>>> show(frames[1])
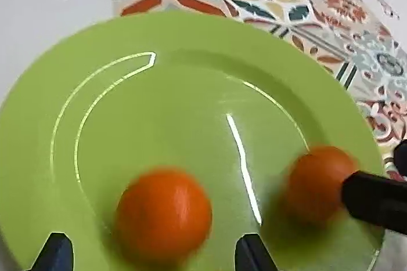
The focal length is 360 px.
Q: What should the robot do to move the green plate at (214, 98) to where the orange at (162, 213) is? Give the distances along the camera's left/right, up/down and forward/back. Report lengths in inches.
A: Left: 1.3 inches; down: 2.2 inches; back: 3.2 inches.
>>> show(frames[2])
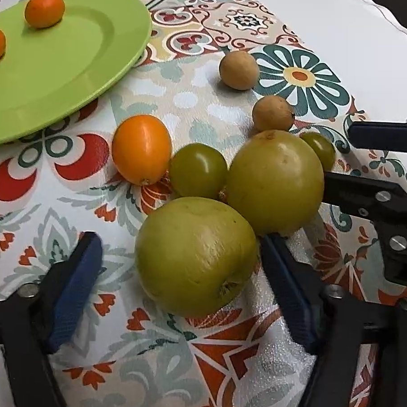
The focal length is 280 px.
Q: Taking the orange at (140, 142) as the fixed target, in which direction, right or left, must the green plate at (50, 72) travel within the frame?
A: Right.
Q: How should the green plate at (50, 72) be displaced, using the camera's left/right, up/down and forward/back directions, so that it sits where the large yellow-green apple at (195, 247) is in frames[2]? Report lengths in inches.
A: Right: 4.3 inches; down: 4.0 inches; back: 4.1 inches.
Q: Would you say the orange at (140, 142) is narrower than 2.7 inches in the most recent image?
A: Yes.
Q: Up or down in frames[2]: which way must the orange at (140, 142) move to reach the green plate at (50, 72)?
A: Up.
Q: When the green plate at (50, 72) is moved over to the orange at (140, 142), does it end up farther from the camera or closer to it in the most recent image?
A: Closer.
